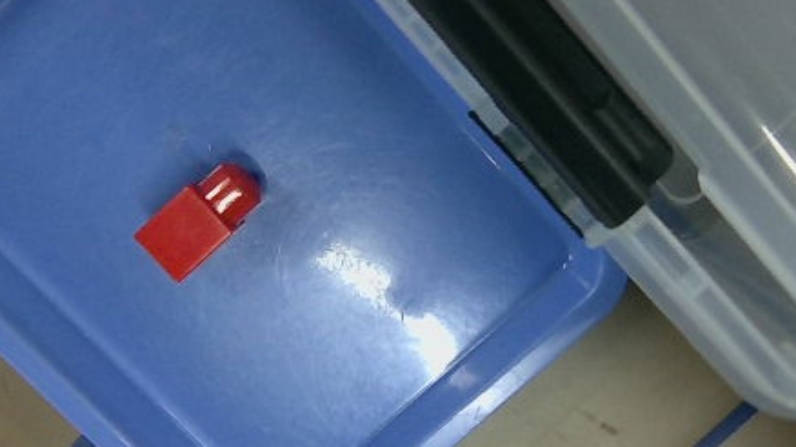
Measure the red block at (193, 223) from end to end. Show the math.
Physical size ≈ 5.8 cm
Endpoints: (156, 259), (248, 173)
Size in the image = √((248 − 156)² + (259 − 173)²) = 126 px
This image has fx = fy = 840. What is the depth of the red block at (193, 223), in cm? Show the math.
Depth = focal length × physical size / size in the image = 840 × 5.8 / 126 = 38.7 cm
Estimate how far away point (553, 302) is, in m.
0.42
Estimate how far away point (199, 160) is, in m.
0.42
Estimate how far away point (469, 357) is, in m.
0.44
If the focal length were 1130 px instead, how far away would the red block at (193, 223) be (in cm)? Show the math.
Depth = focal length × physical size / size in the image = 1130 × 5.8 / 126 = 52.0 cm
